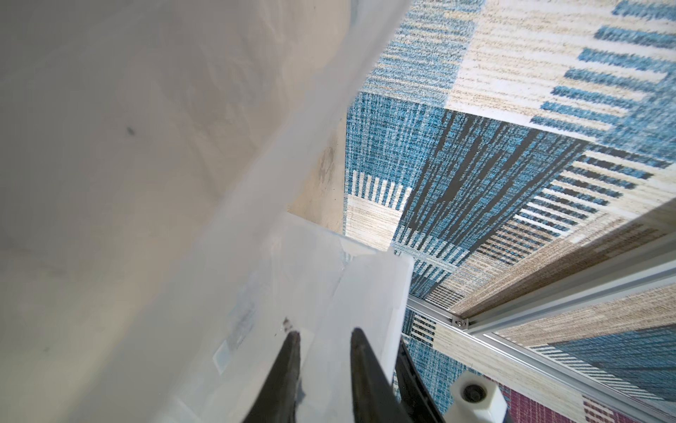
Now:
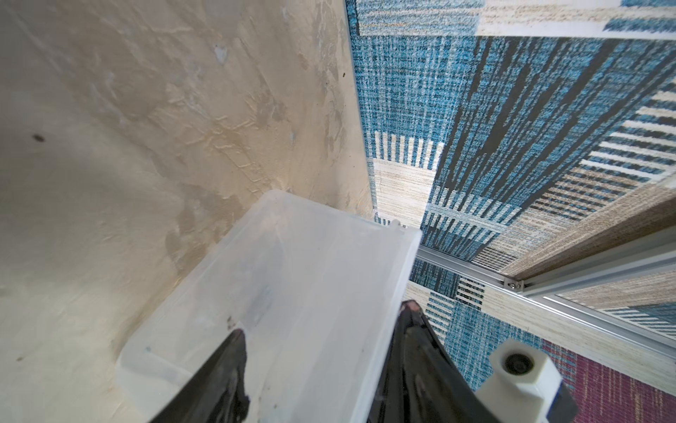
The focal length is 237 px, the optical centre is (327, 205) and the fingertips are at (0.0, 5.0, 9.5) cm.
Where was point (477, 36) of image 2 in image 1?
[445, 108]
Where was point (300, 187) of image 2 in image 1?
[296, 211]
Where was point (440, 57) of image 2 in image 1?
[416, 119]
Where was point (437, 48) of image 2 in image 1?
[414, 112]
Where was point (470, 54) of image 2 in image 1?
[439, 121]
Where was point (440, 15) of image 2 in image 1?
[420, 88]
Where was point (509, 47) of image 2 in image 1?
[468, 121]
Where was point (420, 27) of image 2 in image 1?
[403, 93]
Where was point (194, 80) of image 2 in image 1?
[244, 104]
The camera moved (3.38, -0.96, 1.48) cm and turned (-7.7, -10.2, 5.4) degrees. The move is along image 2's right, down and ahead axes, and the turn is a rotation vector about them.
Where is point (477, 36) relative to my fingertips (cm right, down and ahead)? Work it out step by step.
Match in image 1: (445, 108)
Lens distortion: small
Corrected for the turn = (445, 108) rotated by (7.7, 10.2, -5.4) degrees = (502, 38)
Shift in x = 502 − 477 = 25 px
Pixels from centre = 502 − 327 = 175 px
Depth = (focal length × move right − pixels from centre × move ahead) ÷ shift = (237 × 3.38 − 175 × 1.48) ÷ 25 = (801.06 − 259) ÷ 25 = 542.06 ÷ 25 = 21.7 cm
Right of the camera ≈ 13.9 cm
Down from the camera ≈ -14.6 cm
Offset = (right, down, depth) − fingertips = (13.9, -14.6, 21.7) − (0.0, 5.0, 9.5) = (13.9, -19.6, 12.2) cm
Between the fingers? no
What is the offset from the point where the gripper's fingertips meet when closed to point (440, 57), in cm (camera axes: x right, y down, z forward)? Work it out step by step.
Match in image 1: (416, 119)
Lens distortion: small
Corrected for the turn = (416, 119) rotated by (7.7, 10.2, -5.4) degrees = (464, 59)
Shift in x = 464 − 440 = 24 px
Pixels from centre = 464 − 327 = 137 px
Depth = (focal length × move right − pixels from centre × move ahead) ÷ shift = (237 × 3.38 − 137 × 1.48) ÷ 24 = (801.06 − 202.76) ÷ 24 = 598.3 ÷ 24 = 24.9 cm
Right of the camera ≈ 12.0 cm
Down from the camera ≈ -14.5 cm
Offset = (right, down, depth) − fingertips = (12.0, -14.5, 24.9) − (0.0, 5.0, 9.5) = (12.0, -19.5, 15.4) cm
Between the fingers? no
